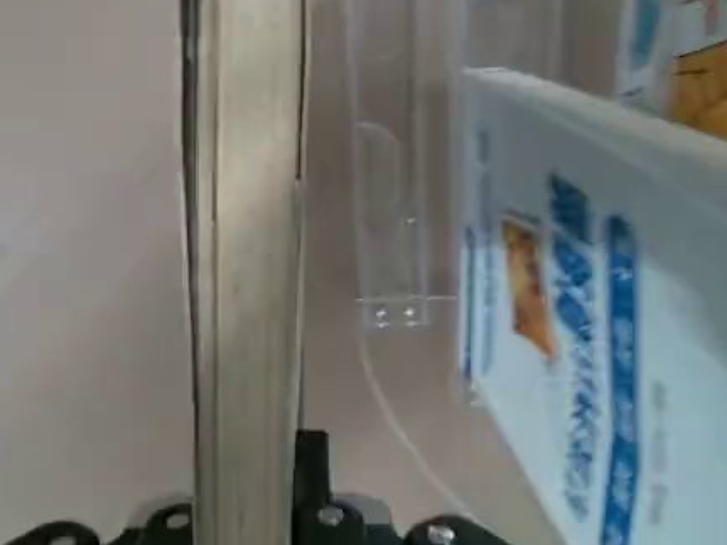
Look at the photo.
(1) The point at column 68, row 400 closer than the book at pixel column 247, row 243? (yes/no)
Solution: No
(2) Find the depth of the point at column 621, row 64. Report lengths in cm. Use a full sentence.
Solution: The image puts the point at column 621, row 64 at a depth of 23.2 cm.
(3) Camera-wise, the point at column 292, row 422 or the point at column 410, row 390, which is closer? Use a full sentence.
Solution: Between the point at column 292, row 422 and the point at column 410, row 390, the lens is nearest to the point at column 292, row 422.
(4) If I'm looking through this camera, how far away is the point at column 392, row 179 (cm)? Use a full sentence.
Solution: Looking through the camera, the point at column 392, row 179 is about 42.3 cm away.
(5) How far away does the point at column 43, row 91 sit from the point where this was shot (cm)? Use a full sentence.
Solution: From where the picture was taken, the point at column 43, row 91 is about 39.7 cm away.
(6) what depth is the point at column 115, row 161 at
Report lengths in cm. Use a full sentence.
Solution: From the look of it, the point at column 115, row 161 is 41.8 cm from the camera.
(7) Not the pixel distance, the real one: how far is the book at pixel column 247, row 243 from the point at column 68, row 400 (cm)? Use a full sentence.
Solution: Going straight from the book at pixel column 247, row 243 to the point at column 68, row 400 covers 49.1 cm.
